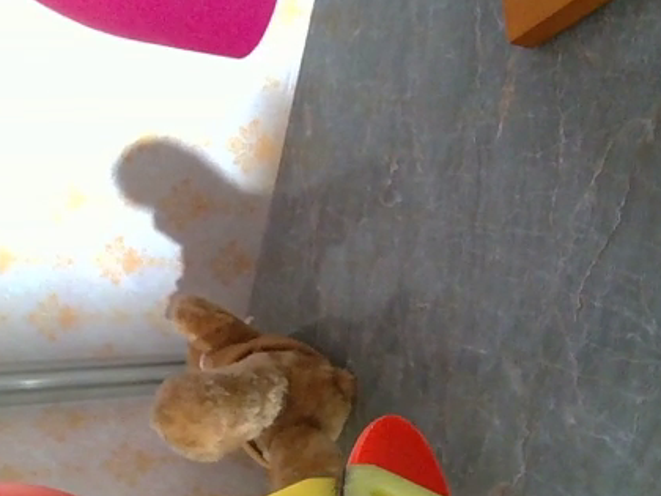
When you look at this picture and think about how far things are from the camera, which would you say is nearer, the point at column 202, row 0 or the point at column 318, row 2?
The point at column 202, row 0
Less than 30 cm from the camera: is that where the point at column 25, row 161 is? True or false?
False
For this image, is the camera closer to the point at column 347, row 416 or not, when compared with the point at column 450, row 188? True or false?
False
